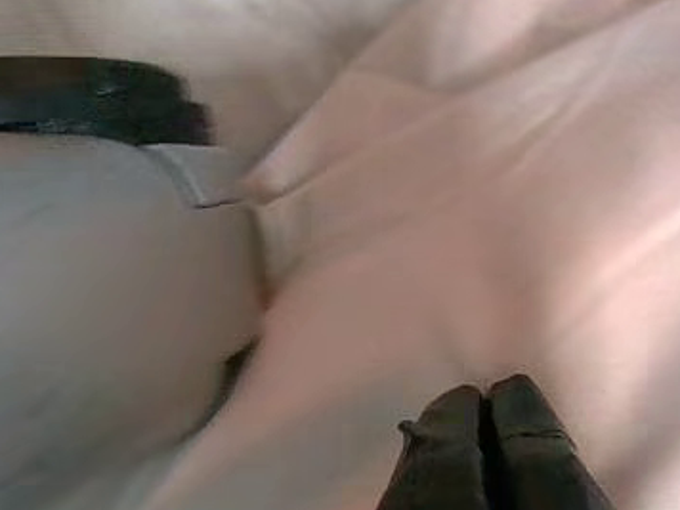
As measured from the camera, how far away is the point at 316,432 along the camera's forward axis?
120mm

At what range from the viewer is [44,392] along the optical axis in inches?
5.09

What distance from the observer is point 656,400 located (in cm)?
10.5

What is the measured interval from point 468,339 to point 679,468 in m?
0.04

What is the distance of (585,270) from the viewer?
0.368ft

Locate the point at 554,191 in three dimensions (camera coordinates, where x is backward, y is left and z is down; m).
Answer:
(-0.120, -0.033, -0.010)

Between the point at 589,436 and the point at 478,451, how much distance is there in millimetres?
27

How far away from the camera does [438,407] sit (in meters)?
0.09

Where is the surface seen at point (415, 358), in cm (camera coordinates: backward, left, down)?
(-11.9, -1.2, 1.6)

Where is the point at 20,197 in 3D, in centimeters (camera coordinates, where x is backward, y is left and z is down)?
(-13.9, 5.5, -1.0)

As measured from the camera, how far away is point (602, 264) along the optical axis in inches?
4.34

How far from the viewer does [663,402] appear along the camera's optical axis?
10.4cm

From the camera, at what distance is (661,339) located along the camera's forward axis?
0.11 meters

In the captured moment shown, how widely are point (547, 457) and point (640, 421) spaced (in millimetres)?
33

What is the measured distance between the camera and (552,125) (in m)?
0.13
